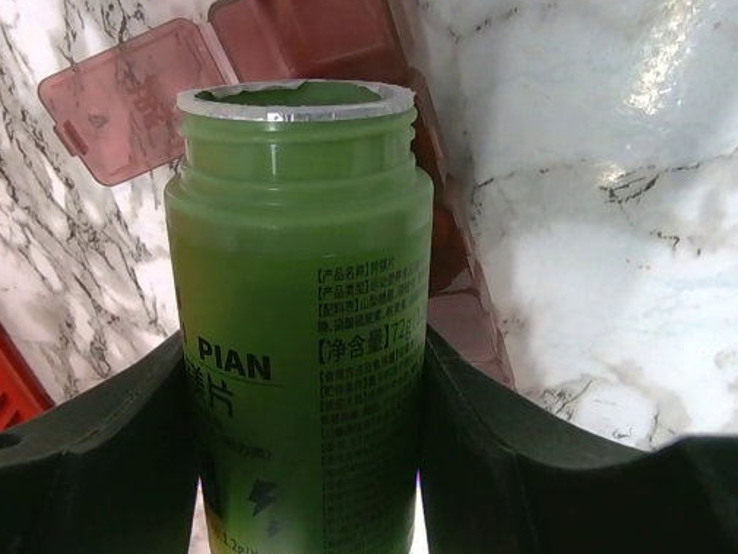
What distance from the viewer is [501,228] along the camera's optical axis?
0.16 metres

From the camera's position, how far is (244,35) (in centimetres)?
11.8

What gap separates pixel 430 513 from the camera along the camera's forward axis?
94 mm

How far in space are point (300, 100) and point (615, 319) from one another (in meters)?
0.12

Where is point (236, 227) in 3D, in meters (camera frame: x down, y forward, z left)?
(-0.007, 0.084, 0.020)

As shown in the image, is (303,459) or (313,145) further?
(303,459)

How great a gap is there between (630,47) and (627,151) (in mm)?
26

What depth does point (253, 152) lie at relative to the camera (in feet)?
0.27

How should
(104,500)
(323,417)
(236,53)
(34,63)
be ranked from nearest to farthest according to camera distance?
1. (104,500)
2. (323,417)
3. (236,53)
4. (34,63)

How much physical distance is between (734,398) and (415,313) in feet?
0.47

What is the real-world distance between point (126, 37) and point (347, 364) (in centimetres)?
11.2

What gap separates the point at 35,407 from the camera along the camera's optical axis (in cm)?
28.5

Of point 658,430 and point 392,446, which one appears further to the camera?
point 658,430

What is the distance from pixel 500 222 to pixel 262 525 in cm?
10.0

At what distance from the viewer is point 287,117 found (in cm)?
8.0

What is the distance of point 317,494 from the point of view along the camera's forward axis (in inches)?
4.18

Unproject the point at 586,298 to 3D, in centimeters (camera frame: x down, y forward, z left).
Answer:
(0.6, 17.5, -6.5)

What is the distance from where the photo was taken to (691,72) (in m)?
0.12

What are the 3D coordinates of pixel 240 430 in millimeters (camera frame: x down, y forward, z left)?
(27, 102, 23)

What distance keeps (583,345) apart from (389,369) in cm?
11.0

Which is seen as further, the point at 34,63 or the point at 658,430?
the point at 658,430

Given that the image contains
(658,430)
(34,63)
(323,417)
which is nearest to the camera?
(323,417)

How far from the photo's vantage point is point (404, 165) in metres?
0.09
